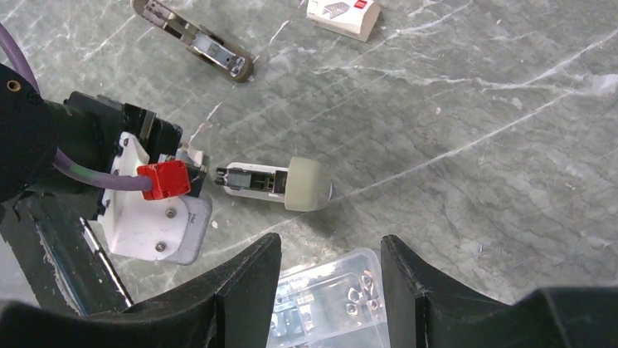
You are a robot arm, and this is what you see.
The forward offset of the stapler at column 276, row 184 from the gripper's fingertips along the gripper's axis is 112 mm.
Measured sideways from the fingers, the position of the stapler at column 276, row 184 is 49 mm left.
